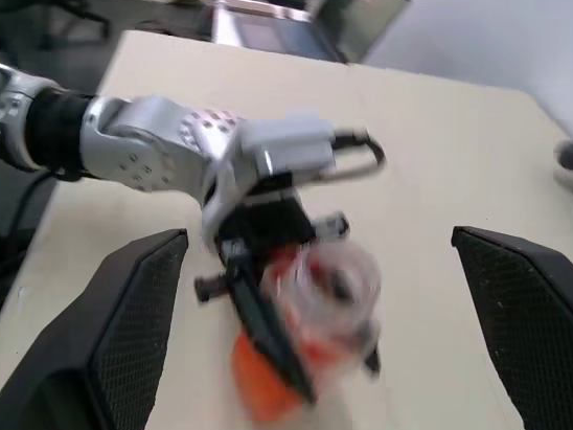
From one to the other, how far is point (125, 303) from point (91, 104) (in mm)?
265

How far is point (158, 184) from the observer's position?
11.76 inches

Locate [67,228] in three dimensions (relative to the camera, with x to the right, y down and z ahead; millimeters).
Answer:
(-194, 12, 360)

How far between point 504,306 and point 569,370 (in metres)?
0.019

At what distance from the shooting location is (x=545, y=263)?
75mm

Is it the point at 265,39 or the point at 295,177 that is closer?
the point at 295,177

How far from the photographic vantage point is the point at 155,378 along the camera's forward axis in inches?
3.12

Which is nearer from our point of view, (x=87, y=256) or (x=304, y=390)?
(x=304, y=390)

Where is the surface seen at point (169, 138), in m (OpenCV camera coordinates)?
(-0.077, -0.051, 0.271)

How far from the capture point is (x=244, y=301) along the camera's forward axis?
208mm

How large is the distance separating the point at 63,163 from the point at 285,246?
0.185m

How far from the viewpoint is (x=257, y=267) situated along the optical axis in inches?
8.71

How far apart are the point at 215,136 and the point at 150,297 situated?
207 mm

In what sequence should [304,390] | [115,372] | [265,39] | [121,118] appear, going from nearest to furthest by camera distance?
[115,372] < [304,390] < [121,118] < [265,39]

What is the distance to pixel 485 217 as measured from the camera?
1.727 ft

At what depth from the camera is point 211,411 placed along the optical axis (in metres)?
0.289

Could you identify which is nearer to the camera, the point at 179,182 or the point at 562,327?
the point at 562,327

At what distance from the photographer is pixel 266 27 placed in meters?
1.101

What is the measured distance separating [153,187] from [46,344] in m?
0.254

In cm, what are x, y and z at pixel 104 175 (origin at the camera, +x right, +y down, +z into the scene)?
(-13.5, -2.9, 30.1)

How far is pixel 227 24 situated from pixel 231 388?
99.5 cm

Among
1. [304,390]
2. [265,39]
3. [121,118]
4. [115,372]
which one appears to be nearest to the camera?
[115,372]

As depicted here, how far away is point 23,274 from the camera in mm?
319
